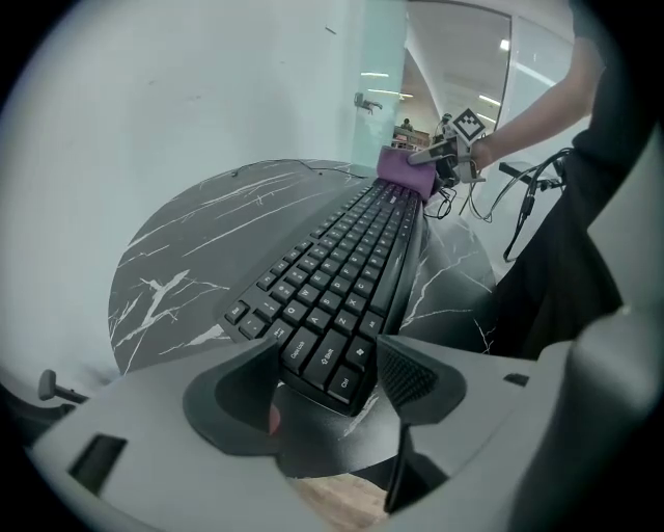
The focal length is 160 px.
The spot at [398, 377] is how far from the camera? -> The depth is 0.064 m.
Taking 0.2 m as the threshold, is the spot at [286, 219] beyond it from the camera? -> Yes
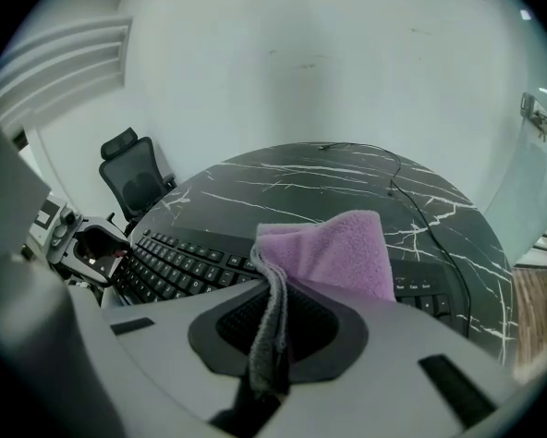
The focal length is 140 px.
The spot at [235, 222] is how far from the camera? -> The depth is 0.224 m.
Taking 0.2 m as the threshold, is the spot at [351, 123] beyond it from the camera? -> Yes
